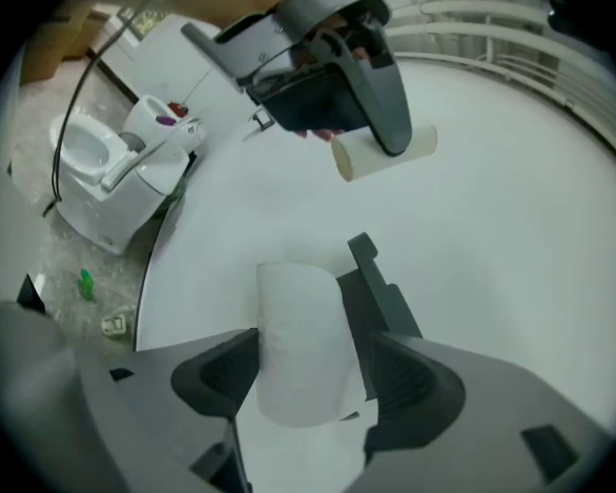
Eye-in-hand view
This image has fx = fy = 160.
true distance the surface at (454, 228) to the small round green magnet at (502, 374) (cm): no small round green magnet visible
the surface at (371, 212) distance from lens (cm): 26.3
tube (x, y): (363, 158)
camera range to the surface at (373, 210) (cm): 26.2
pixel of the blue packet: not in view
